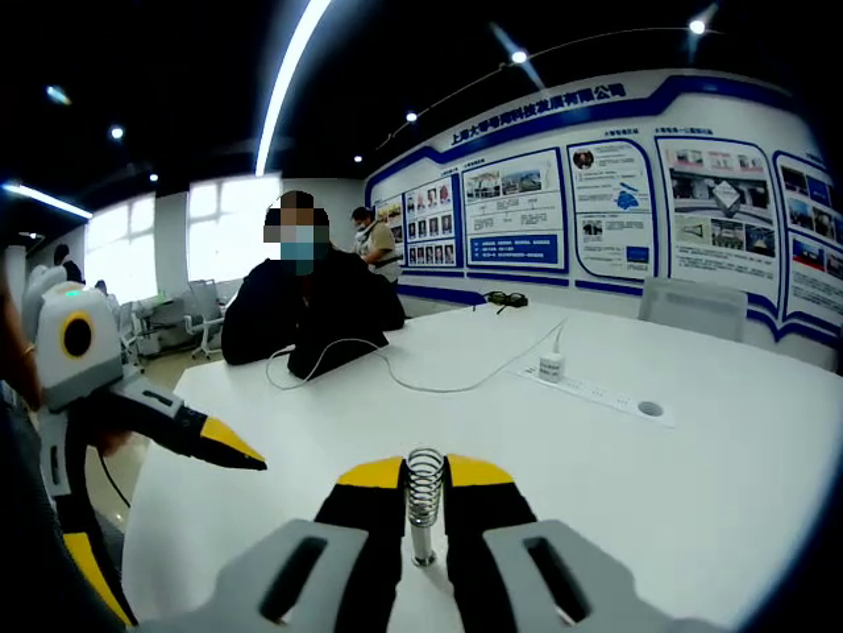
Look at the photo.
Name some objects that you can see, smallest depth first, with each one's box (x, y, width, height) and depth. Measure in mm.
1. white power strip: [512, 364, 164, 65]; 264 mm
2. white charger: [539, 319, 27, 65]; 385 mm
3. black laptop: [287, 322, 102, 58]; 482 mm
4. black glasses: [483, 291, 45, 23]; 960 mm
5. gray mesh chair: [184, 280, 40, 79]; 1817 mm

